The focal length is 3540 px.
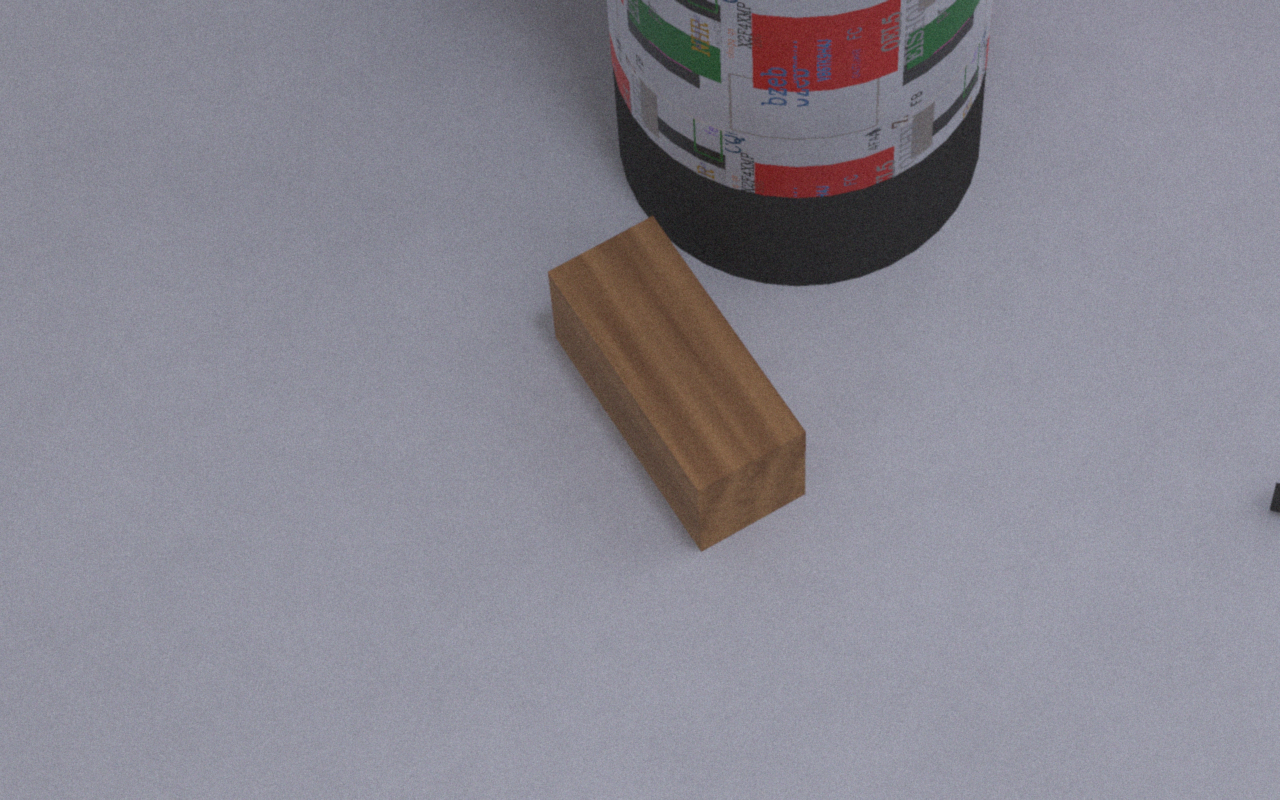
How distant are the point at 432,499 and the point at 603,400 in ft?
0.150

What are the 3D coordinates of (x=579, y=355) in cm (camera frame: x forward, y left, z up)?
(82.1, 1.4, 1.0)

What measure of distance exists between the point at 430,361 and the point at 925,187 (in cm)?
12.3

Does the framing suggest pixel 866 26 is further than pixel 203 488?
No

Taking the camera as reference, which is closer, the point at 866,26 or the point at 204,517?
the point at 866,26

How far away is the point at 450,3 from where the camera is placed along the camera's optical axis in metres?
0.882

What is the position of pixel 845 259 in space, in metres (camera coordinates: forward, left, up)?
(0.831, -0.048, 0.033)

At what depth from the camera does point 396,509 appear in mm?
815

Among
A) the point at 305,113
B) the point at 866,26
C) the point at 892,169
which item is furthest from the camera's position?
the point at 305,113

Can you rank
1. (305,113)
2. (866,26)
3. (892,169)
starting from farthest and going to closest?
(305,113)
(892,169)
(866,26)

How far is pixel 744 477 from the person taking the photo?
78.8cm

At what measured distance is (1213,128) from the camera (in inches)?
33.69

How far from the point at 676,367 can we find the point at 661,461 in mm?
22

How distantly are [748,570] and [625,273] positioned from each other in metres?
0.073

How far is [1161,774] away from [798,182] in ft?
0.507

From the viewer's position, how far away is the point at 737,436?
2.579ft

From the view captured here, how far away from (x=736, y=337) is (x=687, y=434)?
27 millimetres

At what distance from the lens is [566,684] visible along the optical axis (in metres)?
0.793

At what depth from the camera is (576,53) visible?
873mm

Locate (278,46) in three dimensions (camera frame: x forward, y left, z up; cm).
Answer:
(87.8, 9.0, 8.8)

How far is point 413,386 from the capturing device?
2.724ft

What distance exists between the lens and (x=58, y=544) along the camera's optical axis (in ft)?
2.671
